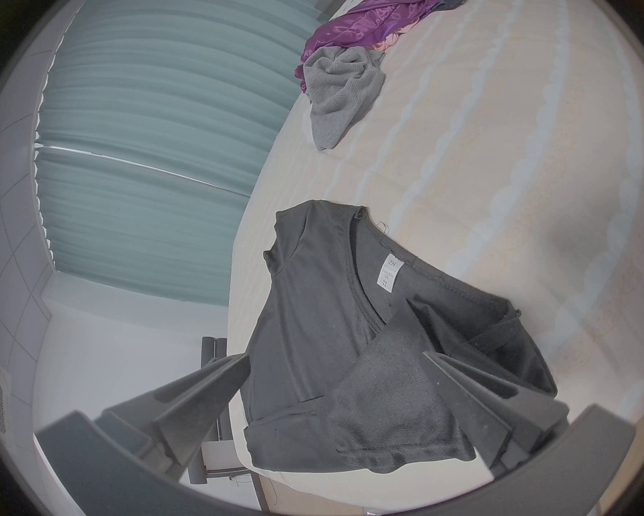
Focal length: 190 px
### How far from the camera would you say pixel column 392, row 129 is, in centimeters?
Looks like 19.6 cm.

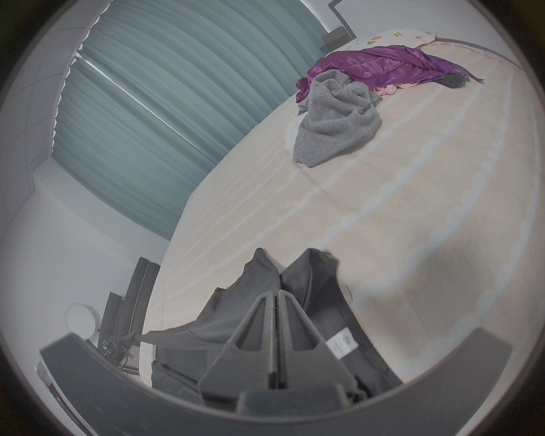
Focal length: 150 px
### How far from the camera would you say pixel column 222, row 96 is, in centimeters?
Looks like 102.4 cm.

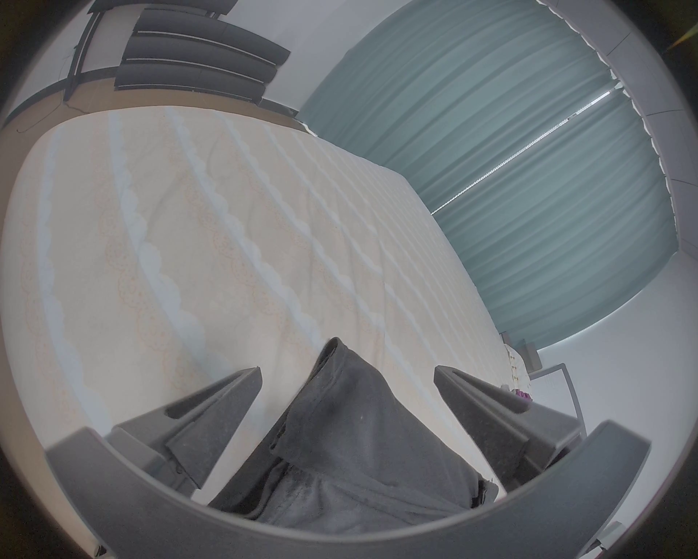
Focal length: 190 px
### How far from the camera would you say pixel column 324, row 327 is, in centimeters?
Looks like 17.0 cm.

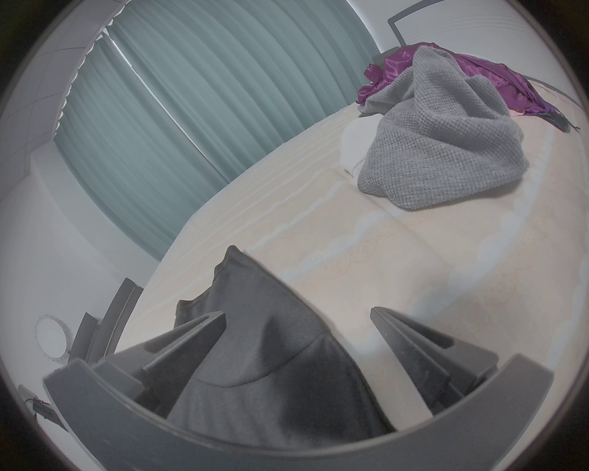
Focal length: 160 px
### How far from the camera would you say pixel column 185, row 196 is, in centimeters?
Looks like 131.8 cm.

